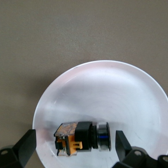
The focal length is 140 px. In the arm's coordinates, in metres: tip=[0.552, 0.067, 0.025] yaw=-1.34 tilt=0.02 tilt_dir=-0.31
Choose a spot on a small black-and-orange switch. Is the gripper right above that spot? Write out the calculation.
Small black-and-orange switch: pixel (81, 137)
Going straight down, the gripper lands at: (76, 133)
Gap right in the image ≈ 0.005 m
Gap up in the image ≈ -0.003 m
Image right, in the arm's axes = (cos(yaw), sin(yaw)) = (cos(-1.34), sin(-1.34)) = (0.229, -0.973)
Image up, in the arm's axes = (-sin(yaw), cos(yaw)) = (0.973, 0.229)
Move = gap right × image right + gap up × image up = 0.005 × (0.229, -0.973) + (-0.003) × (0.973, 0.229) = (-0.002, -0.006) m
Target = tip + move = (0.552, 0.067) + (-0.002, -0.006) = (0.550, 0.061) m
Distance to move = √((-0.002)² + (-0.006)²) = 0.006 m
Lined up (within 0.02 m)? 0.006 < 0.02, so yes
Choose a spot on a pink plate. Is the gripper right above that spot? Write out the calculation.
Pink plate: pixel (120, 90)
Going straight down, the gripper lands at: (76, 133)
Gap right in the image ≈ 0.059 m
Gap up in the image ≈ 0.048 m
Image right, in the arm's axes = (cos(yaw), sin(yaw)) = (cos(-1.34), sin(-1.34)) = (0.229, -0.973)
Image up, in the arm's axes = (-sin(yaw), cos(yaw)) = (0.973, 0.229)
Move = gap right × image right + gap up × image up = 0.059 × (0.229, -0.973) + 0.048 × (0.973, 0.229) = (0.060, -0.046) m
Target = tip + move = (0.552, 0.067) + (0.060, -0.046) = (0.612, 0.021) m
Distance to move = √(0.060² + (-0.046)²) = 0.076 m
Lined up (within 0.02 m)? 0.076 ≥ 0.02, so no
